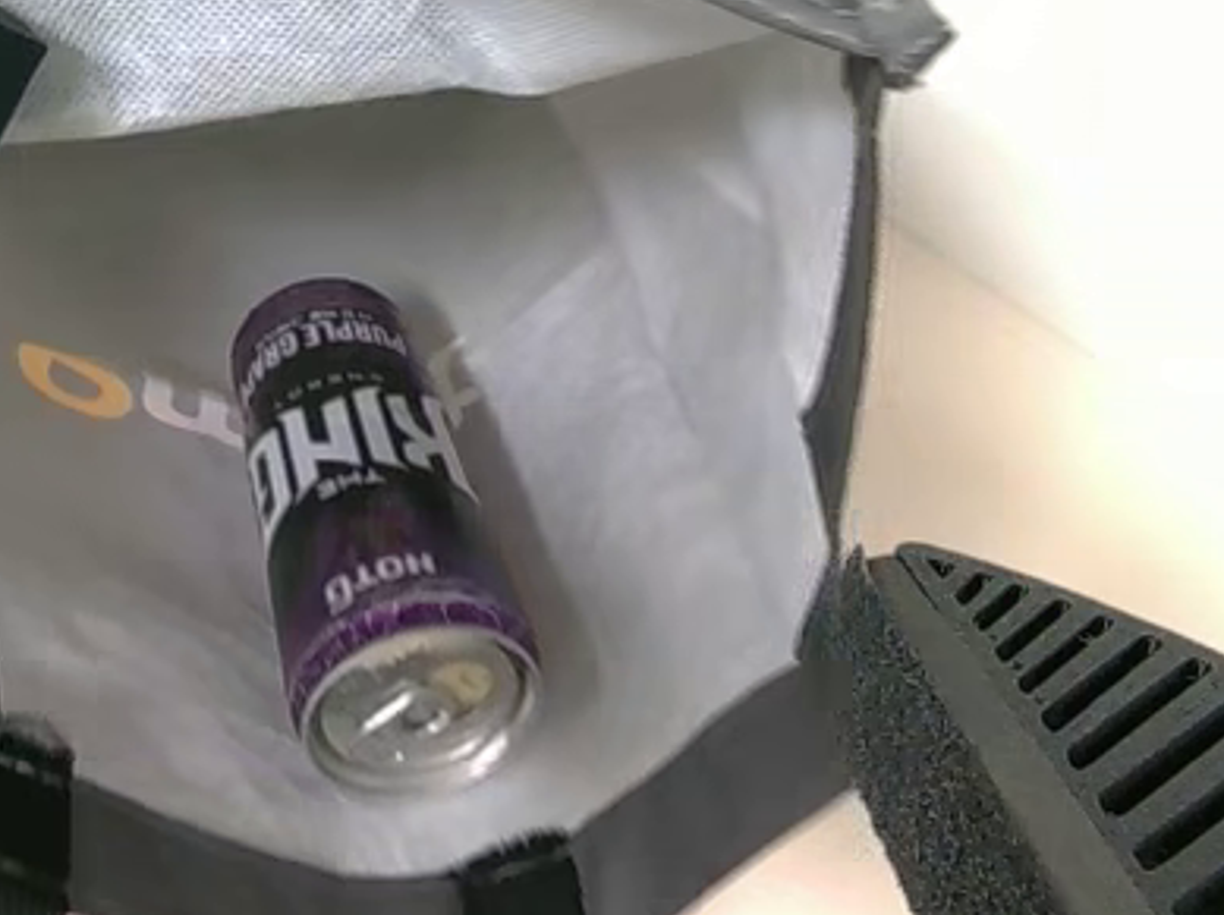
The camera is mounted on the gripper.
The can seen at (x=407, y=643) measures 0.051m across.
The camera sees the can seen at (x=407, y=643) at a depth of 0.260m.
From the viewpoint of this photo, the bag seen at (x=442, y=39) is 0.205m away.
